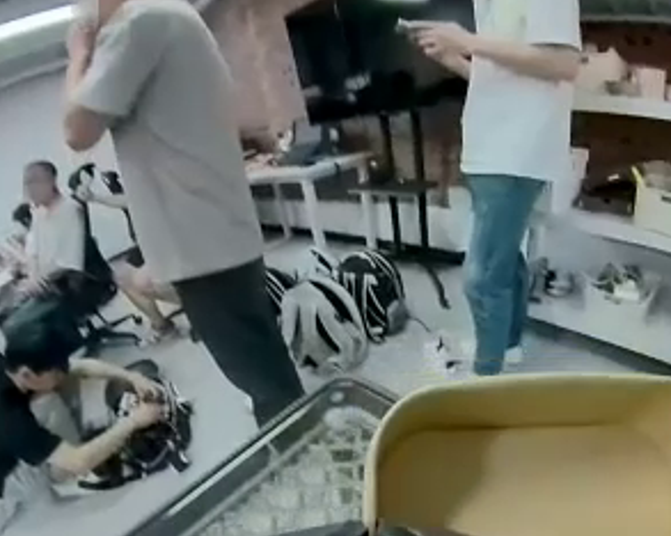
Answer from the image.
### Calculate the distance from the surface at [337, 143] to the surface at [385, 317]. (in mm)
Roughly 1578 mm.

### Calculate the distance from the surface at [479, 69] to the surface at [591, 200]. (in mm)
Roughly 665 mm.

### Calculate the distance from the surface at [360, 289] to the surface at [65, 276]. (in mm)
Roughly 1663 mm.

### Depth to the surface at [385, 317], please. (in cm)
Looks like 156.6 cm.

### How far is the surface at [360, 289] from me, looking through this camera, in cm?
The depth is 153.3 cm.

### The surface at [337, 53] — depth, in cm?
The camera is 183.6 cm from the surface at [337, 53].

